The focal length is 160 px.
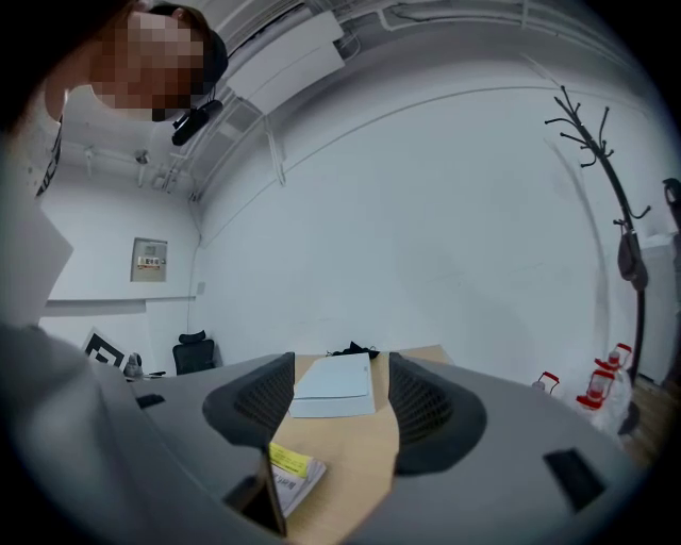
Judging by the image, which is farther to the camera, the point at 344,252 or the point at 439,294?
the point at 344,252

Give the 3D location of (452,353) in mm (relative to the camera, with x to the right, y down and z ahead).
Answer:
(512, 367, 604)

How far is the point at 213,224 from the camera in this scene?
1.62 m

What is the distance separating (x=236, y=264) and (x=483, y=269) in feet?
5.72

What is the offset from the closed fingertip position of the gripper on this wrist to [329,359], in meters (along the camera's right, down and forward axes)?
(-0.043, 0.318, 0.541)

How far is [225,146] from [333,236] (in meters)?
2.04

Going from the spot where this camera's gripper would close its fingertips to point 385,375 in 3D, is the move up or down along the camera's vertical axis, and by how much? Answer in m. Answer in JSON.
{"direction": "down", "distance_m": 0.315}

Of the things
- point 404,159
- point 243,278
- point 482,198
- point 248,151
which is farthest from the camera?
point 248,151

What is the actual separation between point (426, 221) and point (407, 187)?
205 mm

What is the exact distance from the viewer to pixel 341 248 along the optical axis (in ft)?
2.84

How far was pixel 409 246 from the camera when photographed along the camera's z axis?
711 mm

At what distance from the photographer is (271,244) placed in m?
1.11

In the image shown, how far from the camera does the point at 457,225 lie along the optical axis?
615mm

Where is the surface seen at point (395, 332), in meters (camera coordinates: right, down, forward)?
(0.262, 0.283, 0.726)

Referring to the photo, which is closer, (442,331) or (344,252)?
(442,331)

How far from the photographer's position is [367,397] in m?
0.34

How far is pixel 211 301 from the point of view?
1.58 m

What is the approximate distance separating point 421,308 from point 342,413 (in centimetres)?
53.9

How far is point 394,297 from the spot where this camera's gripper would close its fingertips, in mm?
683

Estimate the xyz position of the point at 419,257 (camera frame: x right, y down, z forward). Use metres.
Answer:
(0.361, -0.077, 0.690)

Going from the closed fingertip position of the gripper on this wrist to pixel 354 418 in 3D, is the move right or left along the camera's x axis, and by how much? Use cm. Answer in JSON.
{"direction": "right", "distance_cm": 4.2}

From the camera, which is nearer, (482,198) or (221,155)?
(482,198)

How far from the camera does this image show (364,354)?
0.63 metres

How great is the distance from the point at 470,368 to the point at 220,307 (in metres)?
2.08

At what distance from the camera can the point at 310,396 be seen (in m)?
0.36

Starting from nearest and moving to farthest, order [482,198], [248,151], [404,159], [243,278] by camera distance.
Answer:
[482,198] < [404,159] < [243,278] < [248,151]

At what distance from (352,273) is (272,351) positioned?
86.0 cm
